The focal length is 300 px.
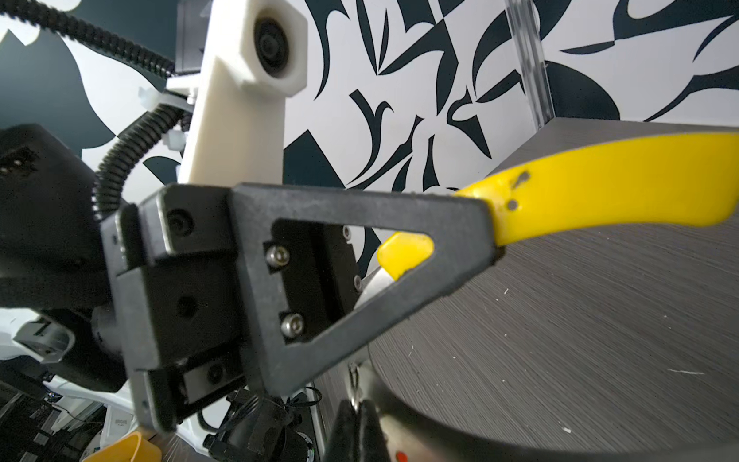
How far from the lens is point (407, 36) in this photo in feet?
1.917

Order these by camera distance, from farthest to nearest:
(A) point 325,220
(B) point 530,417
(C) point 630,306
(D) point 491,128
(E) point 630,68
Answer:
1. (D) point 491,128
2. (E) point 630,68
3. (C) point 630,306
4. (B) point 530,417
5. (A) point 325,220

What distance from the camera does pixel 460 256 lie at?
0.256ft

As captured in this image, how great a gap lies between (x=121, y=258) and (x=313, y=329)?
5.9cm

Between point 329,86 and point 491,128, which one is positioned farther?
point 491,128

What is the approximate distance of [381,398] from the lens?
0.343 ft

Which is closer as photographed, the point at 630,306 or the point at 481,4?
the point at 630,306

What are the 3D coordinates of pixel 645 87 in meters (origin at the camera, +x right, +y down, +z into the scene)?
(0.465, -0.226, 0.540)

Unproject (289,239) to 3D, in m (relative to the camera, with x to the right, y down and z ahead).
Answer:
(-0.027, 0.003, 0.097)

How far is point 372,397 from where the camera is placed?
102mm

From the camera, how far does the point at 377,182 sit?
0.662m

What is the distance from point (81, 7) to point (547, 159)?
0.622 m

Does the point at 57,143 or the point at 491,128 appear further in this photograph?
the point at 491,128

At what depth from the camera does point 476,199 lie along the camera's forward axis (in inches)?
3.07

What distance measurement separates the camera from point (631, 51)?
20.78 inches

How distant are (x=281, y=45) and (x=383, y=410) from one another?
0.137 m

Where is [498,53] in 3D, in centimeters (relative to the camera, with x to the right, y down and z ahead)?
(27.1, -35.0, 66.2)

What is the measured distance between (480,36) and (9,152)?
2.378 feet

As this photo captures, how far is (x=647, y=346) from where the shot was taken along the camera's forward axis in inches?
12.41

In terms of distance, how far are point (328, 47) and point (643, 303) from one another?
572 millimetres

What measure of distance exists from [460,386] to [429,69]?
547mm

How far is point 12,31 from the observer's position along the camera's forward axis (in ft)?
1.280

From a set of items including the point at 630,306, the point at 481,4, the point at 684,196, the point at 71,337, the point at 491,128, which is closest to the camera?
the point at 684,196
